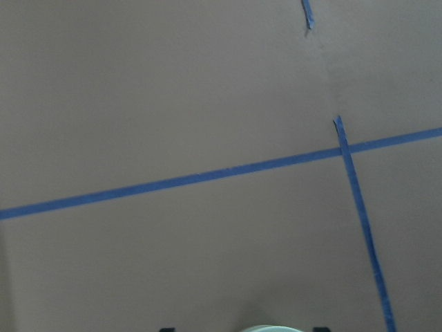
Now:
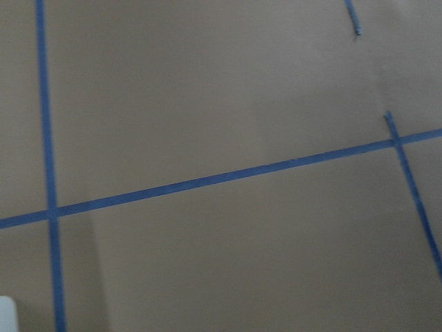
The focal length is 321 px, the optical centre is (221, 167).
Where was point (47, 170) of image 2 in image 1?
out of view
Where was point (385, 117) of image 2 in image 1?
[334, 122]
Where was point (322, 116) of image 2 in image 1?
[263, 121]
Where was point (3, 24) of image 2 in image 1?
out of view
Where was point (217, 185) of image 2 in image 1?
[141, 196]
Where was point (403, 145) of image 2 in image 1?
[352, 154]
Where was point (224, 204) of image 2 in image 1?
[148, 217]
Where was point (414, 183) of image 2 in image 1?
[360, 196]
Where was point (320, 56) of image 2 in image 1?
[267, 53]
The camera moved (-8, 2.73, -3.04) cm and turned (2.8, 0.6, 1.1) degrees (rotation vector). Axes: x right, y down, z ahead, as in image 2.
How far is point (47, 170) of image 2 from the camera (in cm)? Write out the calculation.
Same point in image 1: out of view, so can't triangulate
Depth by eye ≈ 34.0 cm
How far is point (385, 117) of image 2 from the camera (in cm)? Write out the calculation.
Same point in image 1: (334, 122)
Lens distortion: small
With the camera's turn undone = (334, 122) rotated by (-2.8, -0.6, -1.1) degrees = (329, 136)
Disparity in x = 329 - 385 = -56 px
Pixels from centre = 329 - 221 = 108 px
Depth = (focal length × move right - pixels from centre × move ahead) / disparity = (321 × (-8) - 108 × (-3.04)) / (-56) = (-2568 - (-328.32)) / (-56) = -2239.68 / (-56) = 40.0 cm
